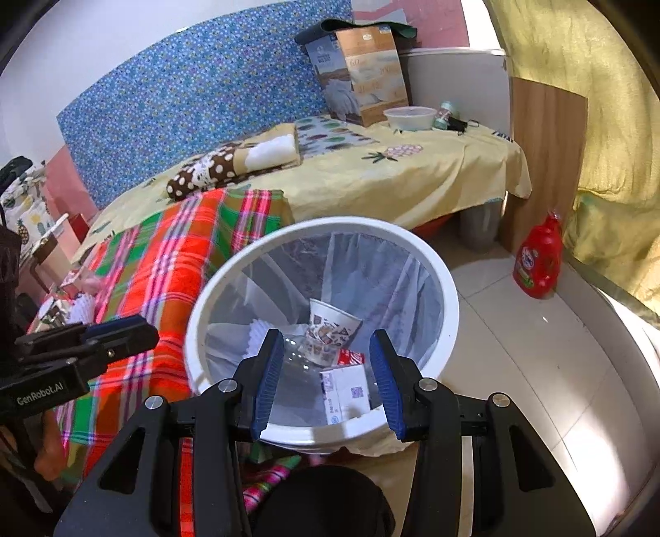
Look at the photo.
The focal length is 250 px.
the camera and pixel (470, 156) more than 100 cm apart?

No.

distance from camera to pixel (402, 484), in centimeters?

About 41.3 cm.

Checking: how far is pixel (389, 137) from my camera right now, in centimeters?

About 78.4 cm.

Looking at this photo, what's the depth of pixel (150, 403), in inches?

About 2.4 in.

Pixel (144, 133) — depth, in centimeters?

About 102.4 cm.

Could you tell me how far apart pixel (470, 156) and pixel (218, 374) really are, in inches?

About 30.0 in.

